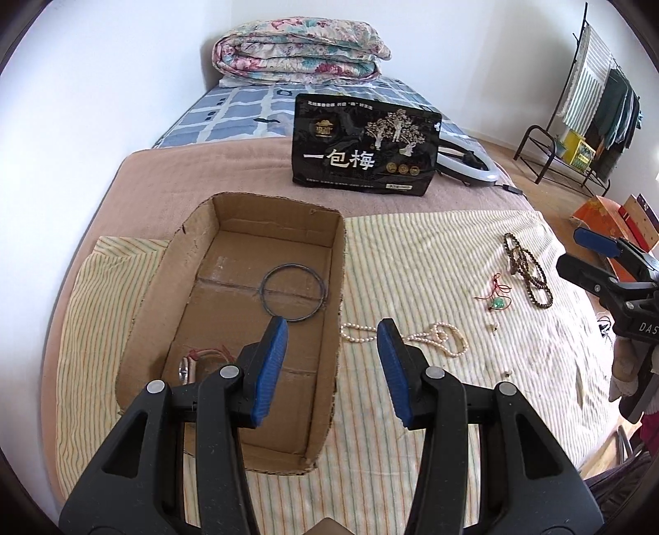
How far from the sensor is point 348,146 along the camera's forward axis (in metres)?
0.364

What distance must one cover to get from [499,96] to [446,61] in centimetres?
54.8

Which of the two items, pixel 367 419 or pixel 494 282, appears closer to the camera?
pixel 367 419

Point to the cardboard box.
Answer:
[336,264]

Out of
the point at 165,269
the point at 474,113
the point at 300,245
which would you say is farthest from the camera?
the point at 474,113

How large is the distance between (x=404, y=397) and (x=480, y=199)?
50.5 centimetres

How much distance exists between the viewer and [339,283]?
229mm

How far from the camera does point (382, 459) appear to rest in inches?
7.01

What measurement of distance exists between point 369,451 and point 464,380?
12.8 centimetres

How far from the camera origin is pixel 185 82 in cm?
61.2

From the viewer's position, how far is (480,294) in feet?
0.985

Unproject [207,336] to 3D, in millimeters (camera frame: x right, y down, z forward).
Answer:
(-125, 79, 229)

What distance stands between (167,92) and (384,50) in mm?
850

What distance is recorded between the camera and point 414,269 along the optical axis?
1.039 feet

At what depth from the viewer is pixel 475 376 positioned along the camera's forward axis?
233 mm

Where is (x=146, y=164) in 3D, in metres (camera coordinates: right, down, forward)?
(-0.382, -0.198, 0.400)

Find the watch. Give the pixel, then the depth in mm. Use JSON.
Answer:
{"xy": [194, 362], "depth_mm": 189}

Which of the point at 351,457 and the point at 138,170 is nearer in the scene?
the point at 351,457

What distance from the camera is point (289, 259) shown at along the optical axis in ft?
0.978
